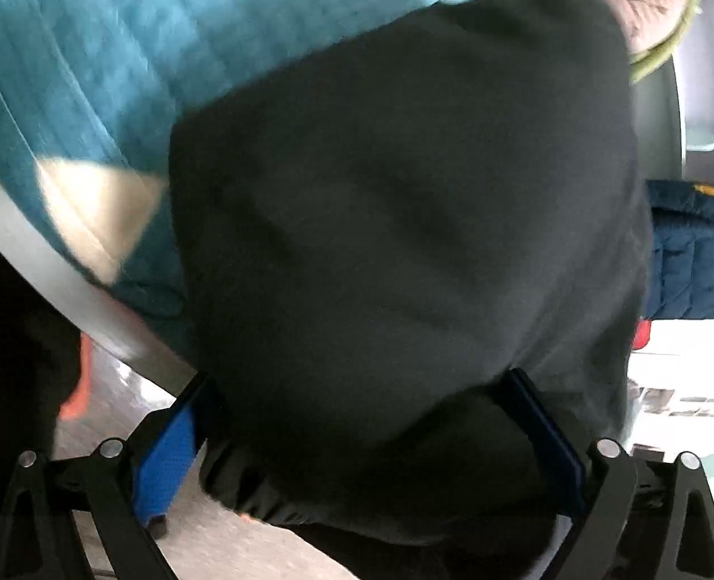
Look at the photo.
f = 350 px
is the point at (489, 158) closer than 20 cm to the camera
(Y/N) Y
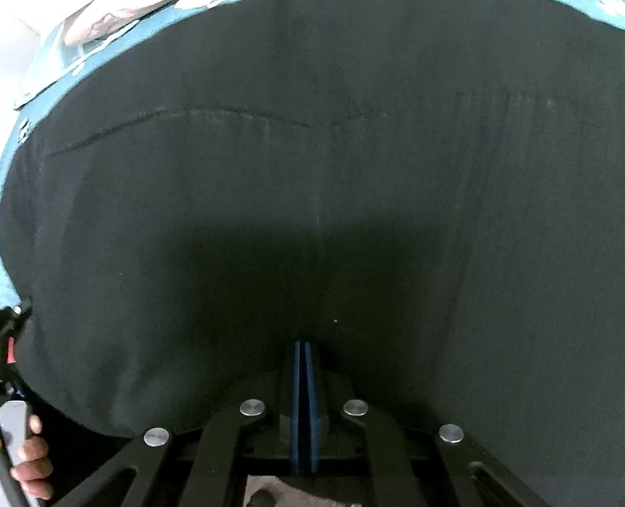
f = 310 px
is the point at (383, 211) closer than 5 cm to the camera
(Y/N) N
